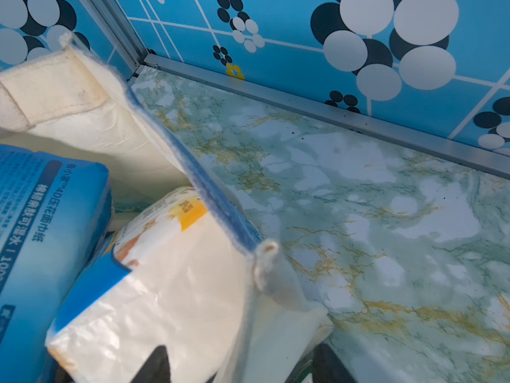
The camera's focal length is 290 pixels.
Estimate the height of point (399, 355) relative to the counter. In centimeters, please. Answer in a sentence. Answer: Its height is 0.0 cm.
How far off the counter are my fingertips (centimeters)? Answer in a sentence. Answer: The tips are 24.9 cm up.
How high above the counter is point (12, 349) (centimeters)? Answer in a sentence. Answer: It's 23.6 cm up.
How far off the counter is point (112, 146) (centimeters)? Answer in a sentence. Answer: It's 21.4 cm up.
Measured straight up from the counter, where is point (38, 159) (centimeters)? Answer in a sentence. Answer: Its height is 23.6 cm.
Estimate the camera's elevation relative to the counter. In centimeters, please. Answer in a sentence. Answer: It's 35.4 cm up.
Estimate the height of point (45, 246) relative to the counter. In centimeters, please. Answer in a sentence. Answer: Its height is 23.3 cm.
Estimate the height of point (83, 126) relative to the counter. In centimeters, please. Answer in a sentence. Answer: It's 23.1 cm up.
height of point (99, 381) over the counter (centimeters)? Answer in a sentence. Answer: Its height is 21.5 cm.
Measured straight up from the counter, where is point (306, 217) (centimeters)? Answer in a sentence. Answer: It's 0.0 cm up.
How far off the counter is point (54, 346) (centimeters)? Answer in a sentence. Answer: Its height is 22.9 cm.
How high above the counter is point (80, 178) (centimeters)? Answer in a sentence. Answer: It's 22.4 cm up.
